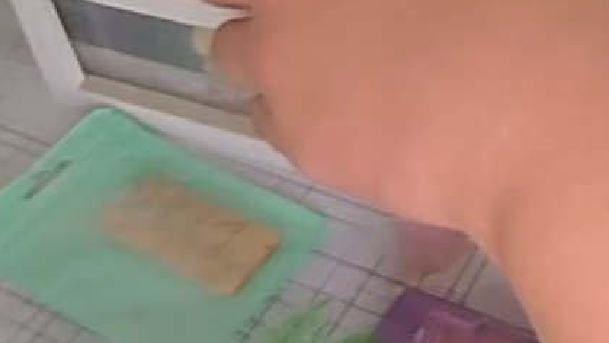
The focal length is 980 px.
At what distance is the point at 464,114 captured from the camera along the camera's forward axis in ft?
0.681

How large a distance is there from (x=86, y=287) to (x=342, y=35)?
0.619 feet

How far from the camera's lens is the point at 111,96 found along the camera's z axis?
435 mm

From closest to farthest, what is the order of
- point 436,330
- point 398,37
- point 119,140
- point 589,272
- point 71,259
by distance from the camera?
point 589,272 → point 398,37 → point 436,330 → point 71,259 → point 119,140

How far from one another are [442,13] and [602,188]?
53mm

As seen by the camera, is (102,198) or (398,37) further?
(102,198)

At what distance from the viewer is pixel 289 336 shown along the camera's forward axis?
1.126ft

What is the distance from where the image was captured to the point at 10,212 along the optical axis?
15.90 inches

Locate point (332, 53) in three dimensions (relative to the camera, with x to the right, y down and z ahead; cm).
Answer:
(0.7, -2.7, 22.8)

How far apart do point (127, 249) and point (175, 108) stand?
70 millimetres

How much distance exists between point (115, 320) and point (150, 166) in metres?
0.076

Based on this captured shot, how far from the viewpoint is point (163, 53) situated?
0.422m

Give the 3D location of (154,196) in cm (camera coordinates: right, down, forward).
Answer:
(-6.0, 1.0, 40.0)

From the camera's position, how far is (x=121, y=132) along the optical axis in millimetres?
427

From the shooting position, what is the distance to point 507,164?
20.3 centimetres

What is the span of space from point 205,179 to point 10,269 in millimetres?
81

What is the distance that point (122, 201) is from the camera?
40.1 cm

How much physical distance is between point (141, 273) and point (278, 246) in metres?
0.052

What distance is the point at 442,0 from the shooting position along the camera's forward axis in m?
0.214

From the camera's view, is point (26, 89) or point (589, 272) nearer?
point (589, 272)

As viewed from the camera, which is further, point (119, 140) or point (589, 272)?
point (119, 140)

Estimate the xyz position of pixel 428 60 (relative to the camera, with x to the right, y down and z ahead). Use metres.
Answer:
(0.027, -0.024, 0.212)

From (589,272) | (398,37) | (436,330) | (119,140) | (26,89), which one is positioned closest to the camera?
(589,272)
